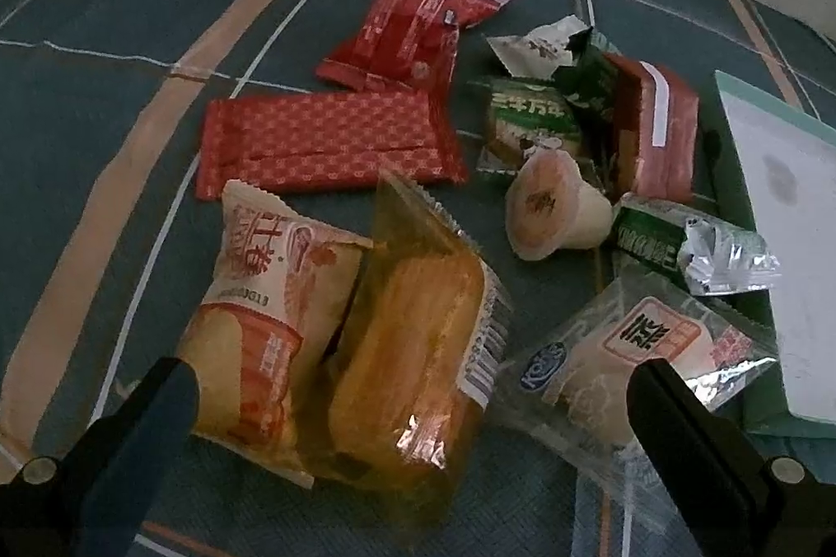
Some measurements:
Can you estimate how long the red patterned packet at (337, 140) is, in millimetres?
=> Around 117 mm
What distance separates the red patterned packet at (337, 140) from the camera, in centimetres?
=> Around 22.3 cm
